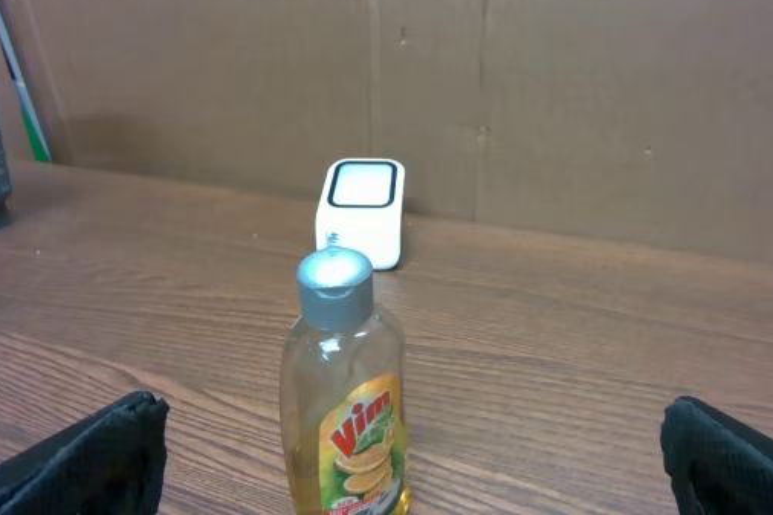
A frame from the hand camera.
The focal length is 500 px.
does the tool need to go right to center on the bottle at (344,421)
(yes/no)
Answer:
no
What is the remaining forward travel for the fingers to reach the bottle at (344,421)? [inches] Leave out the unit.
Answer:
3.7
